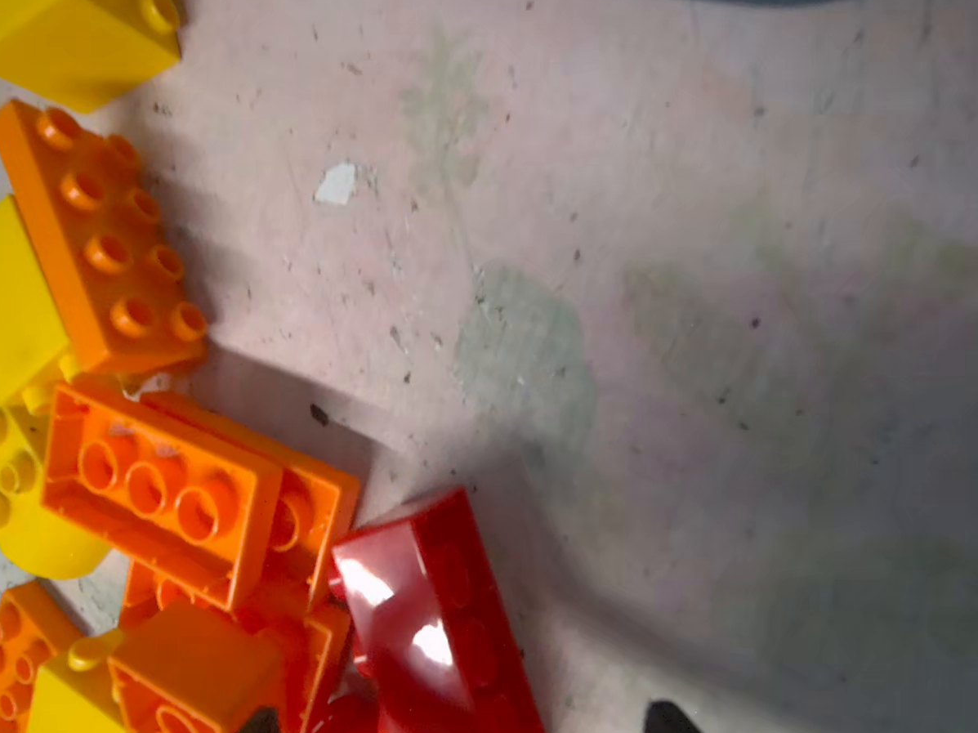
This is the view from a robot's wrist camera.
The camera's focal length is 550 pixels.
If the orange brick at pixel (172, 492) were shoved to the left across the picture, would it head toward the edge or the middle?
The edge.

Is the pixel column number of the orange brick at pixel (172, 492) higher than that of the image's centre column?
No.

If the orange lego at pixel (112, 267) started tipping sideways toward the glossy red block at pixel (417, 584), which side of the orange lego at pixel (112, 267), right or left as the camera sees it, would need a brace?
Right.

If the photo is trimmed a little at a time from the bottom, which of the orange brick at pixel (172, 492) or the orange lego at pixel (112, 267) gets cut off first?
The orange brick.

